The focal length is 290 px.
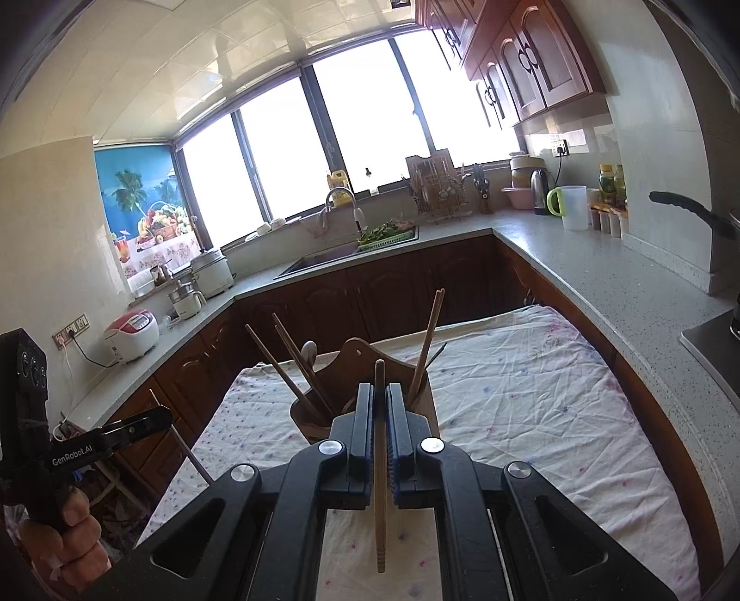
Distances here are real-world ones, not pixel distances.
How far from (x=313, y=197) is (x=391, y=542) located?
2102mm

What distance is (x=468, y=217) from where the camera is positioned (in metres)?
1.496

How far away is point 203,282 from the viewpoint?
1.680m

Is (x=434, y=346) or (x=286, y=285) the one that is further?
(x=286, y=285)

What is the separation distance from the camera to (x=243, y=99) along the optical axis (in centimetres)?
156.3

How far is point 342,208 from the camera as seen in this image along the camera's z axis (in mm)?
1736

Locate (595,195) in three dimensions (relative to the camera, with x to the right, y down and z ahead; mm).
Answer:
(827, -460, 762)

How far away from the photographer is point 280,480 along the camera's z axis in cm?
6.5

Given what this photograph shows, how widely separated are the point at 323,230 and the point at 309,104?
1006 mm

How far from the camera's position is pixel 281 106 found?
5.356 ft

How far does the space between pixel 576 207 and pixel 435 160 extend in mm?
896

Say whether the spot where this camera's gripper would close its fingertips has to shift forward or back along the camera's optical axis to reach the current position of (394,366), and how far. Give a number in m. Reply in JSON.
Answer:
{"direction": "forward", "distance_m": 0.169}

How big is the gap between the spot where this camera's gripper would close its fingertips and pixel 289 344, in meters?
0.236

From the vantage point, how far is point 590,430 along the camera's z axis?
10.75 inches

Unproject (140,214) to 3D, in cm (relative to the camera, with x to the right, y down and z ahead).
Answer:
(-173.9, -76.2, 146.4)

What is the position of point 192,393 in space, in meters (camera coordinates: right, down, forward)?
(-0.853, 0.355, 1.094)

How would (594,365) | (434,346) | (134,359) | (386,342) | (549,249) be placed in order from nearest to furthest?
(594,365), (434,346), (386,342), (549,249), (134,359)

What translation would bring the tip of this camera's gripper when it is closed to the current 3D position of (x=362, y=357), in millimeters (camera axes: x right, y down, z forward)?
(-15, 7, 179)

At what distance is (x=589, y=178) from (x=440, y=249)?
0.842m

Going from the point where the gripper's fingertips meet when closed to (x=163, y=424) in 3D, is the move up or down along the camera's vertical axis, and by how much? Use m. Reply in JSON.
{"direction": "down", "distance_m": 0.045}

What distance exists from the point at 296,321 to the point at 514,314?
1.210m

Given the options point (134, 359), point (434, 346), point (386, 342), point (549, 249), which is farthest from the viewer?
point (134, 359)

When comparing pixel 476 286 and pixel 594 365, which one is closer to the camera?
pixel 594 365

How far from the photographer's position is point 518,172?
126.4 centimetres

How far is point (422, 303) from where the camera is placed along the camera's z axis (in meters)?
1.376

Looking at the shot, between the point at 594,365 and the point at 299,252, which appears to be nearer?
the point at 594,365

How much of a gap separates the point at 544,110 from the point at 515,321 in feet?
2.776
